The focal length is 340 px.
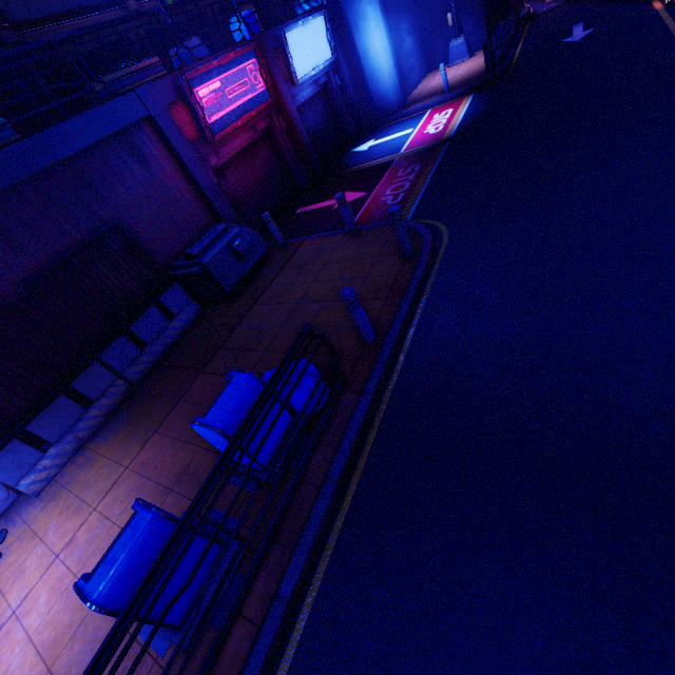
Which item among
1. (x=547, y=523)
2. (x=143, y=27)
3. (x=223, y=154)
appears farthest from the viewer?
(x=143, y=27)

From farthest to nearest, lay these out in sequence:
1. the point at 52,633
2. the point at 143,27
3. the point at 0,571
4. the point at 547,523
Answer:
the point at 143,27, the point at 0,571, the point at 52,633, the point at 547,523

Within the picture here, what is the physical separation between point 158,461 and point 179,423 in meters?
0.71

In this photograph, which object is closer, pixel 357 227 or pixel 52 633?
pixel 52 633

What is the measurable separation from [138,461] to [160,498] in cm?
117

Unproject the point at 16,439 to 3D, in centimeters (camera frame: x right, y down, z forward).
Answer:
(-583, 185, 612)

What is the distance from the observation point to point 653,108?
7.33 meters

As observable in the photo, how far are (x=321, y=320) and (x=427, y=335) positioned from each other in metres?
2.13

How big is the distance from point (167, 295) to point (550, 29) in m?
20.9

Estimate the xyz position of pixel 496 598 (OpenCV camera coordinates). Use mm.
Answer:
(1364, 2243, 2900)

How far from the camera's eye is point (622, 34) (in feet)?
37.1

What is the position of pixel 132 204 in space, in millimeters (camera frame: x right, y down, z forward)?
(-4986, -3243, 8203)

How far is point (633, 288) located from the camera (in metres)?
4.45

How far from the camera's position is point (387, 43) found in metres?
14.4

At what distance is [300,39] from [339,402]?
14.0 meters

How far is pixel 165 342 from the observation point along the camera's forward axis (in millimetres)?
8281

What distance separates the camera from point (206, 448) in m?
5.36

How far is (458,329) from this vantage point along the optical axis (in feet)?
17.1

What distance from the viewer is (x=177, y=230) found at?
9.16 m

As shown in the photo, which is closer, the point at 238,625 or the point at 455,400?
the point at 238,625

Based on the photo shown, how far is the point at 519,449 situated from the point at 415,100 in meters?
17.7

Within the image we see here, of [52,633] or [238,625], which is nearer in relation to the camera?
[238,625]

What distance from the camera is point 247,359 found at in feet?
21.8
